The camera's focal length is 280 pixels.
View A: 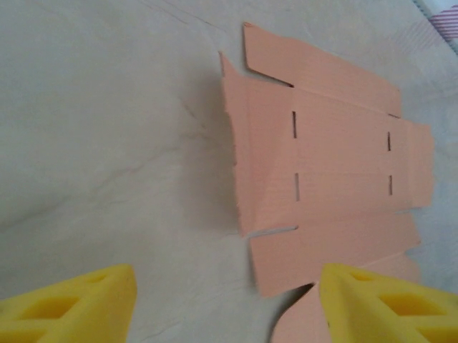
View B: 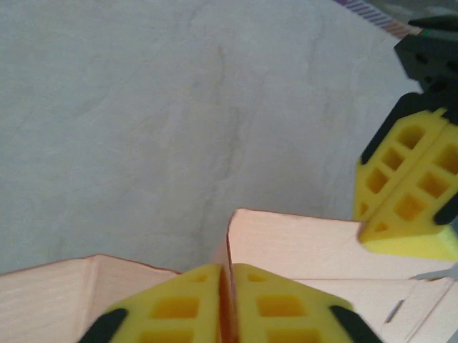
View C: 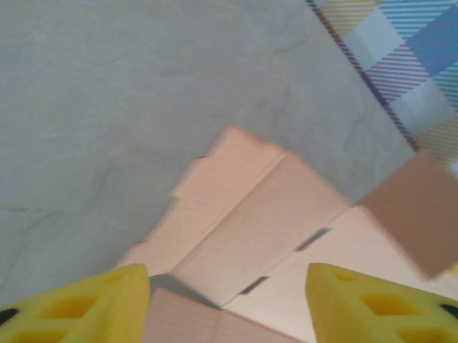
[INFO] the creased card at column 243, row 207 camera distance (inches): 5
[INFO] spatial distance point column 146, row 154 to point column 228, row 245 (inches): 5
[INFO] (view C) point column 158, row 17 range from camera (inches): 13
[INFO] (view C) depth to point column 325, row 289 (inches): 3
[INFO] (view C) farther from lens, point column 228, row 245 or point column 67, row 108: point column 67, row 108
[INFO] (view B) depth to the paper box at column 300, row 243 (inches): 5
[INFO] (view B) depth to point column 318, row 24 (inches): 17
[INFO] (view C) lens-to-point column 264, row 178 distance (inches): 5
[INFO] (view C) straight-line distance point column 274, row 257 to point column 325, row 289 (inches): 3
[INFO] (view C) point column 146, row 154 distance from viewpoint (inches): 10
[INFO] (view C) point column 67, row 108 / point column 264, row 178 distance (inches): 7
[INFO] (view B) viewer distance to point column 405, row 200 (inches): 5
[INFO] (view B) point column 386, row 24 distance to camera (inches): 19
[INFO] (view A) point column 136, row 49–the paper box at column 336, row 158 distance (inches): 7
